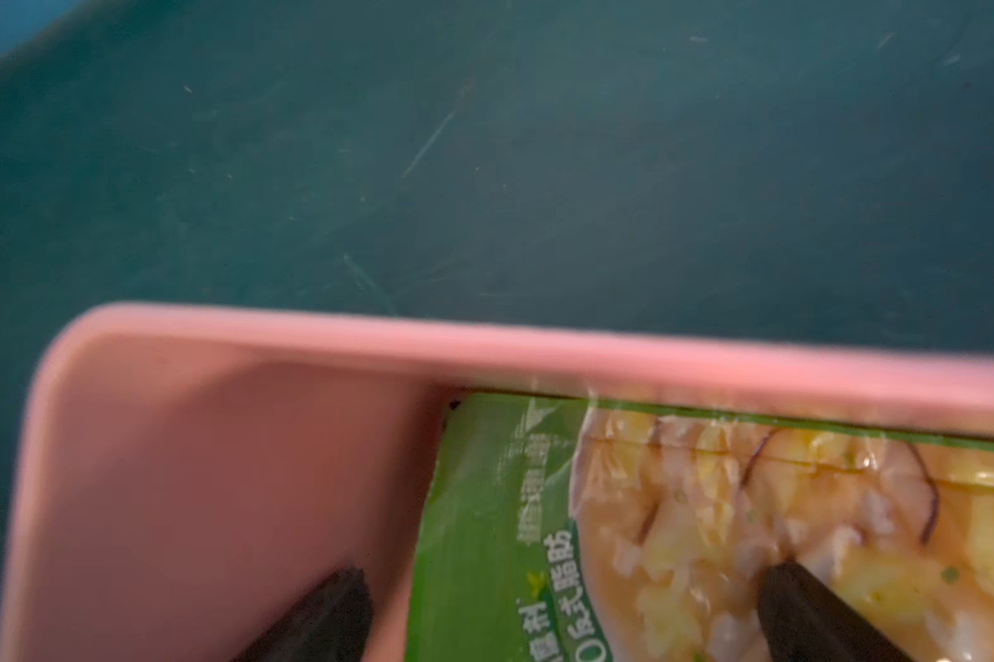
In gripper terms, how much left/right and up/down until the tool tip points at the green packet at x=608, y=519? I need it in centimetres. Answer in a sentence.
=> Lining the jaws up with the green packet at x=608, y=519 requires a translation of 0.6 cm right and 2.2 cm up.
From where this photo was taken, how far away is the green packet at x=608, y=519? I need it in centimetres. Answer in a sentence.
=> From the viewpoint of this photo, the green packet at x=608, y=519 is 8.9 cm away.
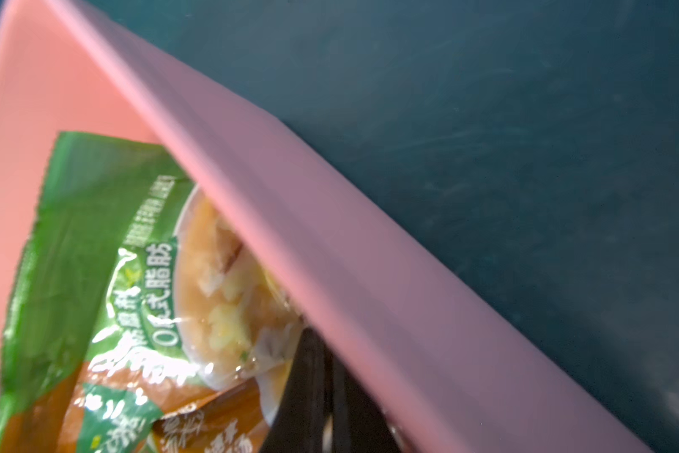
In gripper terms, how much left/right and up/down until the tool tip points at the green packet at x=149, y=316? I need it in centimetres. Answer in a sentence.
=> Lining the jaws up with the green packet at x=149, y=316 requires a translation of 5.8 cm left and 1.5 cm up.
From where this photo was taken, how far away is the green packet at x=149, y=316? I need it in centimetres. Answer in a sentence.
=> From the viewpoint of this photo, the green packet at x=149, y=316 is 9.0 cm away.
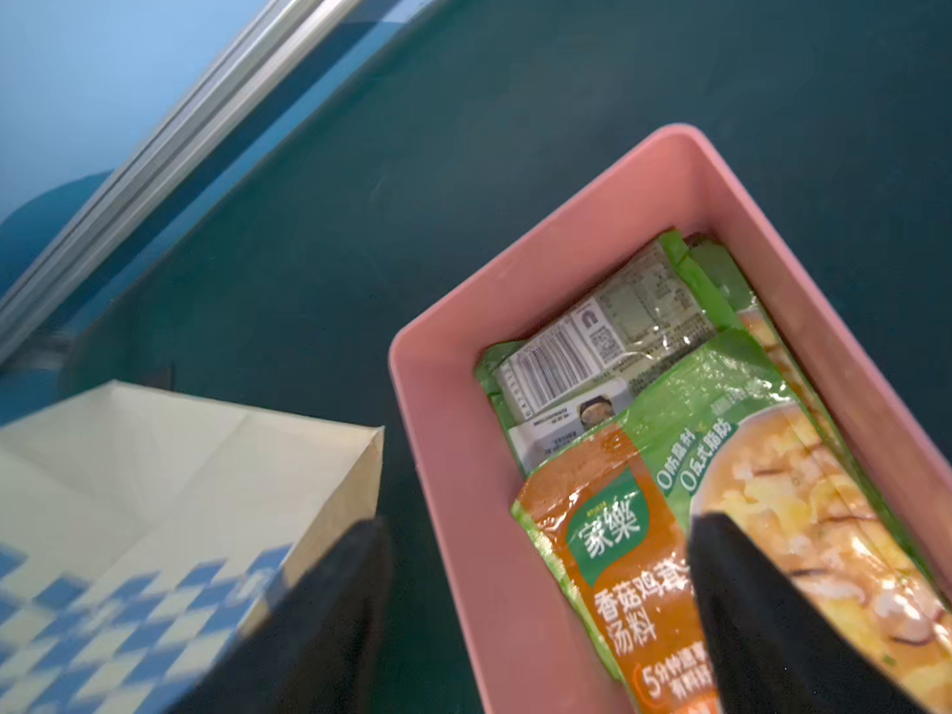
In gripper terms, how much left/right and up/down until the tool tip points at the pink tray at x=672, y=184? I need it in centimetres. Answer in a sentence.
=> Lining the jaws up with the pink tray at x=672, y=184 requires a translation of 5.5 cm right and 4.8 cm up.
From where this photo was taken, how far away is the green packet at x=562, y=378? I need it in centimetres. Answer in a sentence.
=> From the viewpoint of this photo, the green packet at x=562, y=378 is 21.8 cm away.
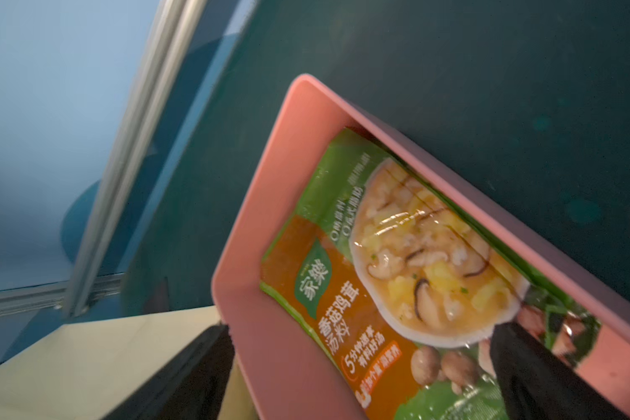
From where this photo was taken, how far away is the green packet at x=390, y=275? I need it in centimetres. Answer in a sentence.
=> From the viewpoint of this photo, the green packet at x=390, y=275 is 15.7 cm away.
